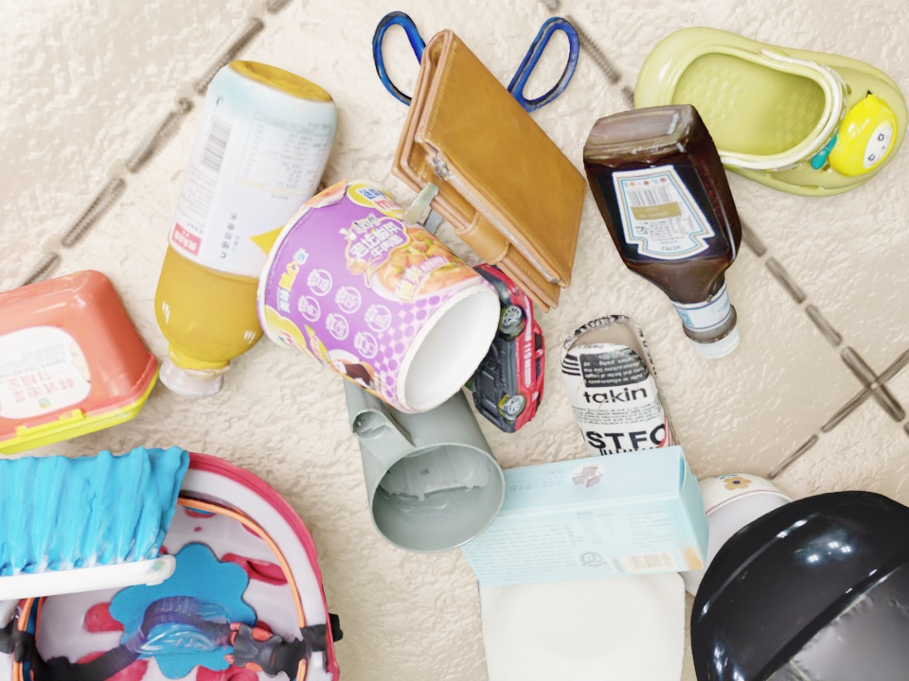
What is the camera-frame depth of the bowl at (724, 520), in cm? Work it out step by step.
Opposite edges: (687, 592), (787, 495)
Real span parallel to the image plane ≈ 11.3 cm
Span in the image = √((787 − 687)² + (592 − 495)²) = 139 px
Focal length ≈ 870 px
Depth = focal length × real span ÷ span in the image = 870 × 11.3 ÷ 139 = 70.7 cm
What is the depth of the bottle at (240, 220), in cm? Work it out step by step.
Opposite edges: (283, 69), (193, 396)
Real span parallel to the image plane ≈ 18.8 cm
Span in the image = √((283 − 193)² + (396 − 69)²) = 339 px
Depth = focal length × real span ÷ span in the image = 870 × 18.8 ÷ 339 = 48.2 cm
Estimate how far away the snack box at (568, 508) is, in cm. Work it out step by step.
Opposite edges: (460, 549), (704, 516)
Real span parallel to the image plane ≈ 17.5 cm
Span in the image = √((704 − 460)² + (549 − 516)²) = 246 px
Depth = focal length × real span ÷ span in the image = 870 × 17.5 ÷ 246 = 61.9 cm
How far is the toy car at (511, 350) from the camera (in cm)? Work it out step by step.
Opposite edges: (510, 278), (501, 430)
Real span parallel to the image plane ≈ 10.0 cm
Span in the image = √((510 − 501)² + (430 − 278)²) = 152 px
Depth = focal length × real span ÷ span in the image = 870 × 10.0 ÷ 152 = 57.2 cm
